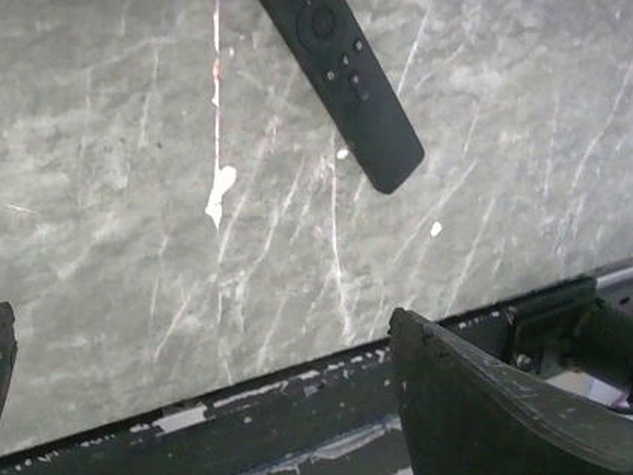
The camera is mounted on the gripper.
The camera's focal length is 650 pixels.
Operator: What's the range from the camera to the point at (460, 58) (cm)? A rough figure will do.
Robot: 43
Operator: What's the range from the camera to the point at (109, 29) (cm)? A rough figure will do.
Robot: 28
Operator: Work out how far the point at (529, 208) is from the camera's viewpoint. (in cm) A rough figure will do.
Robot: 52
Operator: The point at (14, 211) is how far from the camera (cm)? A rough figure will do.
Robot: 28
Operator: Can you tell how far the point at (237, 109) is from the camera (cm)? A rough figure will do.
Robot: 34
Operator: What depth does the camera see the point at (229, 199) at (cm)? A rough figure will do.
Robot: 35
Operator: the depth at the point at (478, 359) (cm)? A rough figure will do.
Robot: 11
